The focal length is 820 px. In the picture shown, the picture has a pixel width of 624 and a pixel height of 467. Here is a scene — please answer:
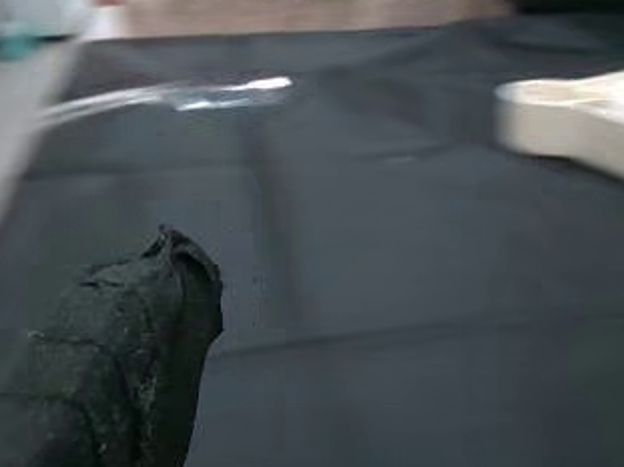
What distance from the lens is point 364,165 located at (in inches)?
19.54

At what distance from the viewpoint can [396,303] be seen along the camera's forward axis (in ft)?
1.172

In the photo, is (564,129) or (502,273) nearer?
(502,273)

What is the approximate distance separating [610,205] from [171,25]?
0.823m

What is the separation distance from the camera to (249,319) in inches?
13.81

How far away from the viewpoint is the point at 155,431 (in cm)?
8.4

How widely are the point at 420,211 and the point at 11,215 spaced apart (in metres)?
0.218

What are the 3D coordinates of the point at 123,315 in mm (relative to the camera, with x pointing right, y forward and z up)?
(-18, 82, -8)

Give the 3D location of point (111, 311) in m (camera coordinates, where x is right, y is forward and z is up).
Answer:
(-0.019, 0.082, -0.007)

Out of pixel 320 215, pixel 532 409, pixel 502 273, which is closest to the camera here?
pixel 532 409

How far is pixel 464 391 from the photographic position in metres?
0.301

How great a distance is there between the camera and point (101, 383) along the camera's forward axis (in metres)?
0.074

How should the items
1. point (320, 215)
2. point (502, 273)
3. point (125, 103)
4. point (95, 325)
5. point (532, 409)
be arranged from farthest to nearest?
point (125, 103)
point (320, 215)
point (502, 273)
point (532, 409)
point (95, 325)

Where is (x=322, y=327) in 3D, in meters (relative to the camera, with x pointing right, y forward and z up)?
(0.005, 0.343, -0.038)

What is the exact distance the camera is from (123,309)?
0.083 m

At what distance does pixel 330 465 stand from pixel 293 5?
0.949 meters

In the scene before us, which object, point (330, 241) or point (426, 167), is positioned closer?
point (330, 241)

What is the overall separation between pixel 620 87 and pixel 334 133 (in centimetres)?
19.0

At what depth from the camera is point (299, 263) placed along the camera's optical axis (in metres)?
0.392

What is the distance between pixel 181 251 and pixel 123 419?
0.084 ft

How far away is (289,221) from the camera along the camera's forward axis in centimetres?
43.3

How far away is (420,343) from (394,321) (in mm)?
19

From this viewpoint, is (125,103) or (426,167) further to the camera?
(125,103)
